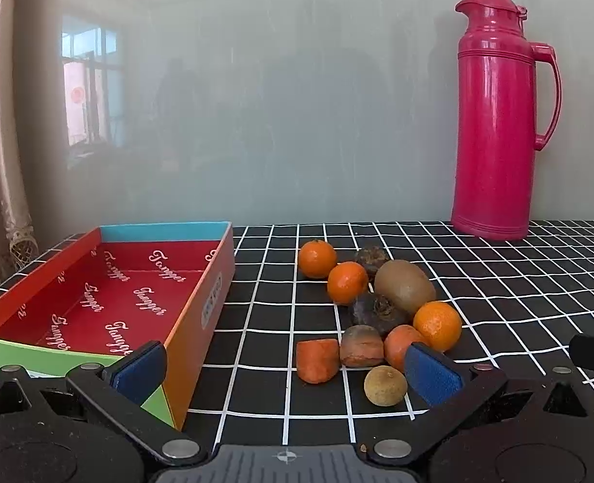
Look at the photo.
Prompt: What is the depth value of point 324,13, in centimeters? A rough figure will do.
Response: 50 centimeters

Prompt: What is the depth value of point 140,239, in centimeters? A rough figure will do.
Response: 39 centimeters

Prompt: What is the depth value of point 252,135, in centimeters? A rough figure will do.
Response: 56 centimeters

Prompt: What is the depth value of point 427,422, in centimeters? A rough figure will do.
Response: 7 centimeters

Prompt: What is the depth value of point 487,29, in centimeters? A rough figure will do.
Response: 41 centimeters

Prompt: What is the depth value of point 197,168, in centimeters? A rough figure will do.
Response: 58 centimeters

